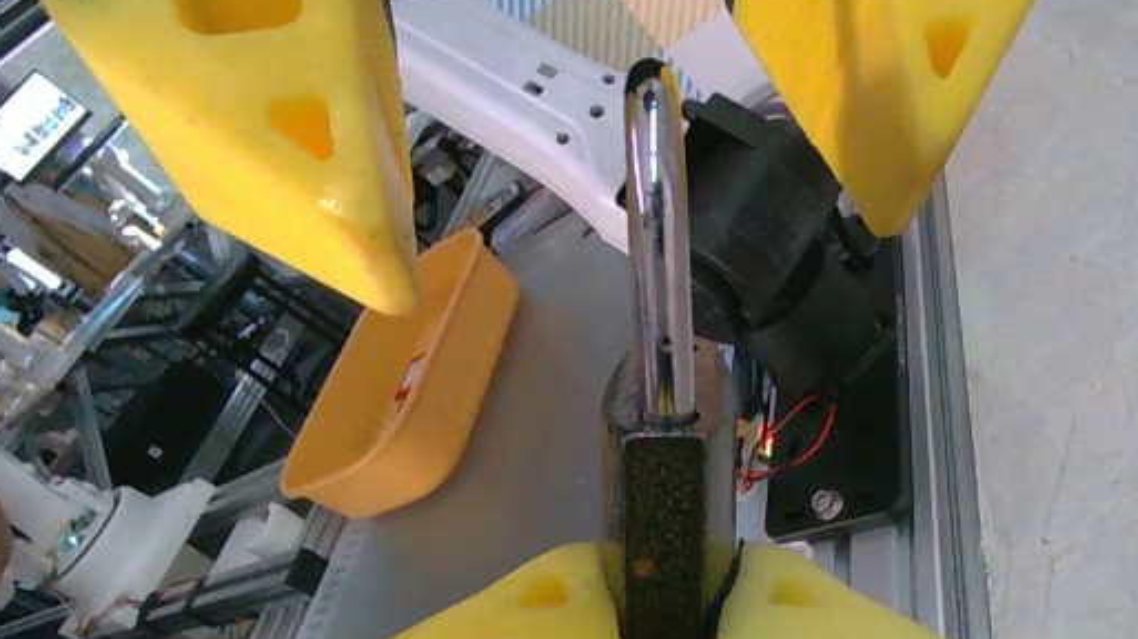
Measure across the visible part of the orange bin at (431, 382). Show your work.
Real span ≈ 23.3 cm
Endpoints: (345, 514), (481, 242)
Apparent span = √((481 − 345)² + (514 − 242)²) = 304 px
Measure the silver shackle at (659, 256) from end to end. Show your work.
Real span ≈ 3.1 cm
Endpoints: (651, 70), (667, 424)
Apparent span = √((667 − 651)² + (424 − 70)²) = 354 px
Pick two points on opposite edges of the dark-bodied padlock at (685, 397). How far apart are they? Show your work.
Real span ≈ 1.1 cm
Endpoints: (606, 397), (735, 397)
Apparent span = 735 − 606 = 129 px
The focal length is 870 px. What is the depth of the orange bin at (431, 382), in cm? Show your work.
Distance from the camera = focal length × real span ÷ apparent span = 870 × 23.3 ÷ 304 = 66.7 cm
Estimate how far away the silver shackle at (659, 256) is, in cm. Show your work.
Distance from the camera = focal length × real span ÷ apparent span = 870 × 3.1 ÷ 354 = 7.6 cm
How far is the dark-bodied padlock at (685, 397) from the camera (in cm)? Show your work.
Distance from the camera = focal length × real span ÷ apparent span = 870 × 1.1 ÷ 129 = 7.4 cm
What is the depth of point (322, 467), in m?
0.687
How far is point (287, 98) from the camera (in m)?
0.075
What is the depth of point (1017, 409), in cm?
36.1
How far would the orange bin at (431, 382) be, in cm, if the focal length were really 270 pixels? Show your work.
Distance from the camera = focal length × real span ÷ apparent span = 270 × 23.3 ÷ 304 = 20.7 cm
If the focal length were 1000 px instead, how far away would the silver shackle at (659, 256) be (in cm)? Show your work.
Distance from the camera = focal length × real span ÷ apparent span = 1000 × 3.1 ÷ 354 = 8.8 cm
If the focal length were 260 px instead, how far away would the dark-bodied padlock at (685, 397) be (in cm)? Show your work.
Distance from the camera = focal length × real span ÷ apparent span = 260 × 1.1 ÷ 129 = 2.2 cm
